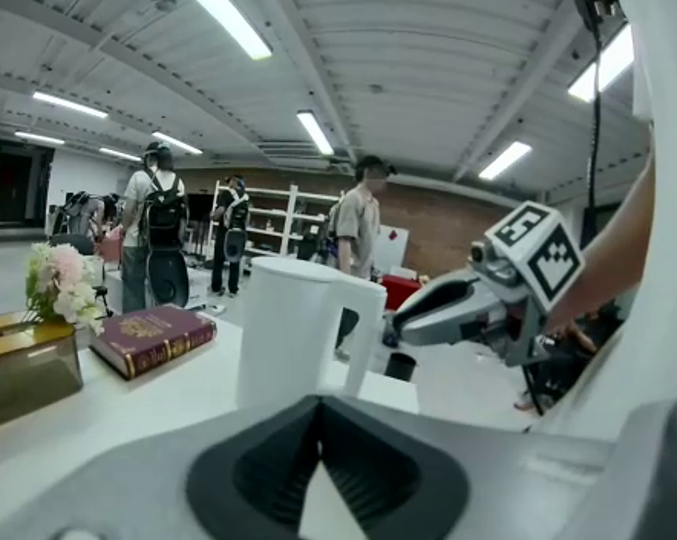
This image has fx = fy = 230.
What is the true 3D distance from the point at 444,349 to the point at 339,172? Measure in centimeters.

383.0 centimeters.

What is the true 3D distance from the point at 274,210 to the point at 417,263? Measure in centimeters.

308.2 centimeters.

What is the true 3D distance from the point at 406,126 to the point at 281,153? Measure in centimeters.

251.4 centimeters.

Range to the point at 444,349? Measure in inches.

116.6 inches.

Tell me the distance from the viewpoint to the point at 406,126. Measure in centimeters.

309.2 centimeters.

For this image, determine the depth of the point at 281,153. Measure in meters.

4.358 meters.

